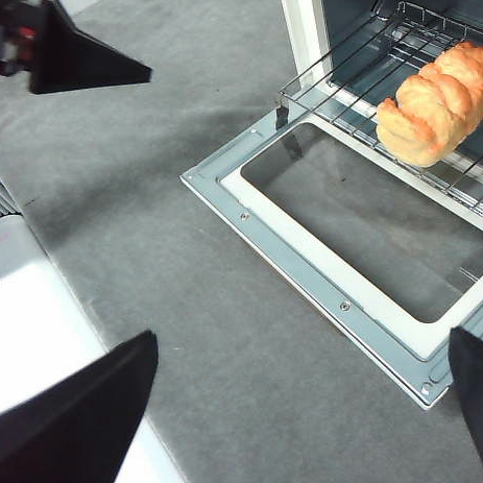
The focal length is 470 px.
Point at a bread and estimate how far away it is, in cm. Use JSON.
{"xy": [441, 104], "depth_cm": 31.9}
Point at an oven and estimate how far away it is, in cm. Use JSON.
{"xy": [404, 252], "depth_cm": 40.0}
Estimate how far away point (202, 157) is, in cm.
50.7
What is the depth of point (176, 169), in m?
0.502
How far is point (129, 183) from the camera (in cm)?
50.1
